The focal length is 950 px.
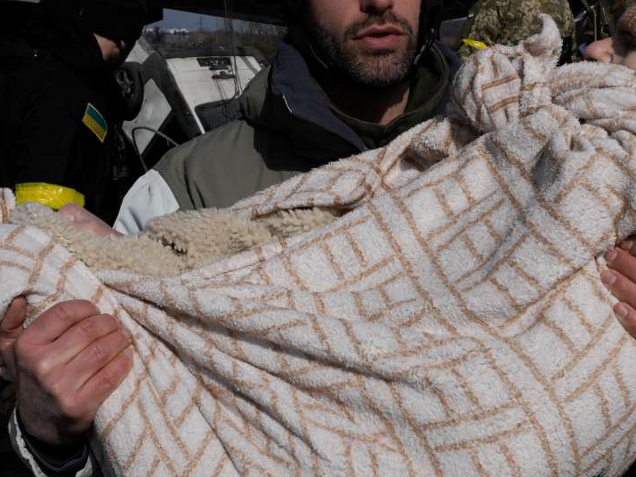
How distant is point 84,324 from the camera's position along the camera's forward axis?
1.73 metres

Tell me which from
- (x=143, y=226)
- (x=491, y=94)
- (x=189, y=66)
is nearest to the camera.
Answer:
(x=491, y=94)

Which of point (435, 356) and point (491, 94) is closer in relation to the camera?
point (435, 356)

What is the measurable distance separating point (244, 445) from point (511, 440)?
17.6 inches

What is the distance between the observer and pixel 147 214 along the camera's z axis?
2.38 meters

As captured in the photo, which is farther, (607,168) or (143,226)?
(143,226)

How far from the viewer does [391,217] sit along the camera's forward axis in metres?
1.82

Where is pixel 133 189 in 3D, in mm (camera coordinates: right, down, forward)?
(-490, -132, 2509)

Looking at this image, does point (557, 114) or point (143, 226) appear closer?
point (557, 114)

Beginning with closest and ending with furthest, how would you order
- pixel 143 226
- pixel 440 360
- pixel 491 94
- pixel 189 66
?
pixel 440 360 → pixel 491 94 → pixel 143 226 → pixel 189 66

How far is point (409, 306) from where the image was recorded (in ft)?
5.55

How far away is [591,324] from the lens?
5.07 feet

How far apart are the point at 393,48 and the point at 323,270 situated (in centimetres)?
91

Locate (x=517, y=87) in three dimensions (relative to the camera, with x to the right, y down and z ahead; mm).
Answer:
(381, -288, 1811)

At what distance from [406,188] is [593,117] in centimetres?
38

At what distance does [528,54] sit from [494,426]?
0.78 meters

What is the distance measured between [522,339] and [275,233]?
61 cm

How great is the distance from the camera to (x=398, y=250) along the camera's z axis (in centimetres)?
179

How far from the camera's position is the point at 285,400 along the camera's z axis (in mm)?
1599

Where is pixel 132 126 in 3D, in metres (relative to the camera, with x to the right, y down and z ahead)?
(-1.53, -0.92, 7.76)

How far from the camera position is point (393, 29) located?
2.49m

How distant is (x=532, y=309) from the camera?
61.9 inches

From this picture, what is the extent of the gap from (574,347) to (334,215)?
1.98 ft
